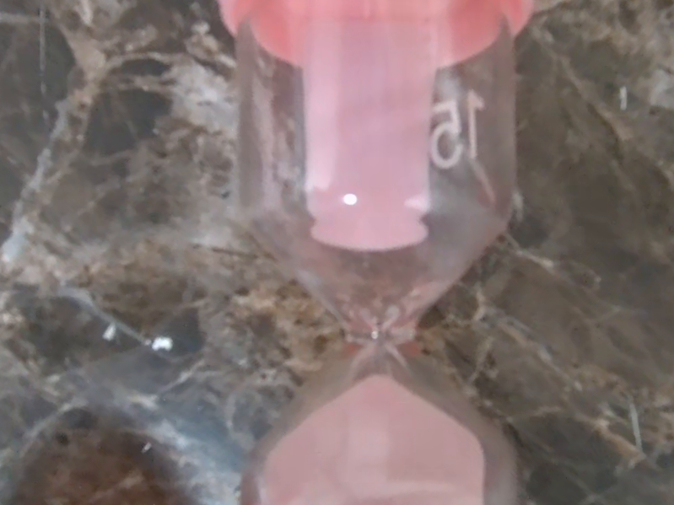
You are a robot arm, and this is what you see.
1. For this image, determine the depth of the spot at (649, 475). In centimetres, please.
9.4 cm
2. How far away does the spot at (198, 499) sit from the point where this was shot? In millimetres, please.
101 mm
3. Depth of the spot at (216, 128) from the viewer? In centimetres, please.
10.2 cm
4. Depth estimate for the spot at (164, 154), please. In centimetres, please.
10.2 cm
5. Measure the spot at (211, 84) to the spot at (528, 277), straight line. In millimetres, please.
64 mm
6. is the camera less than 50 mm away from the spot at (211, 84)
No
